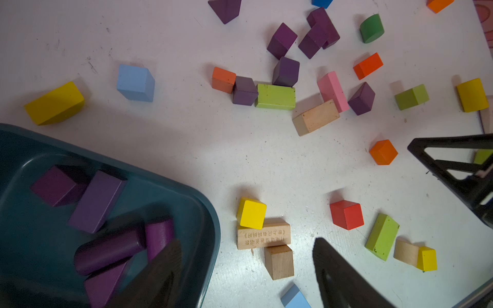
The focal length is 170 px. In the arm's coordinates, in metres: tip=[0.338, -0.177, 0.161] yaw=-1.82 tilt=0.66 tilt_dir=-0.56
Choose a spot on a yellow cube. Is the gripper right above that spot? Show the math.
Yellow cube: at (50, 109)
Spot straight below the gripper: (222, 207)
Error right in the picture ~ -0.195 m
Error up in the picture ~ 0.108 m
Picture right, in the arm's axes = (cos(yaw), sin(yaw)) = (cos(-1.82), sin(-1.82)) = (-0.247, -0.969)
Picture up, in the arm's axes = (-sin(yaw), cos(yaw)) = (0.969, -0.247)
Move = error right * picture right + error up * picture up = -0.195 * (-0.247, -0.969) + 0.108 * (0.969, -0.247) = (0.153, 0.162) m
Goal = tip + move = (0.338, -0.177) + (0.153, 0.162) = (0.491, -0.015) m
Distance to move = sqrt(0.153**2 + 0.162**2) = 0.223 m
Lined up (within 0.02 m)? 0.223 >= 0.02, so no
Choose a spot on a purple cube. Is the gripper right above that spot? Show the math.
Purple cube: at (285, 36)
Spot straight below the gripper: (222, 207)
Error right in the picture ~ 0.084 m
Error up in the picture ~ 0.229 m
Picture right, in the arm's axes = (cos(yaw), sin(yaw)) = (cos(-1.82), sin(-1.82)) = (-0.247, -0.969)
Picture up, in the arm's axes = (-sin(yaw), cos(yaw)) = (0.969, -0.247)
Move = error right * picture right + error up * picture up = 0.084 * (-0.247, -0.969) + 0.229 * (0.969, -0.247) = (0.201, -0.138) m
Goal = tip + move = (0.338, -0.177) + (0.201, -0.138) = (0.539, -0.315) m
Distance to move = sqrt(0.201**2 + (-0.138)**2) = 0.244 m
Lined up (within 0.02 m)? 0.244 >= 0.02, so no
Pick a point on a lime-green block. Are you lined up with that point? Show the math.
Lime-green block: at (276, 96)
Spot straight below the gripper: (222, 207)
Error right in the picture ~ 0.075 m
Error up in the picture ~ 0.148 m
Picture right, in the arm's axes = (cos(yaw), sin(yaw)) = (cos(-1.82), sin(-1.82)) = (-0.247, -0.969)
Picture up, in the arm's axes = (-sin(yaw), cos(yaw)) = (0.969, -0.247)
Move = error right * picture right + error up * picture up = 0.075 * (-0.247, -0.969) + 0.148 * (0.969, -0.247) = (0.125, -0.109) m
Goal = tip + move = (0.338, -0.177) + (0.125, -0.109) = (0.463, -0.286) m
Distance to move = sqrt(0.125**2 + (-0.109)**2) = 0.166 m
Lined up (within 0.02 m)? 0.166 >= 0.02, so no
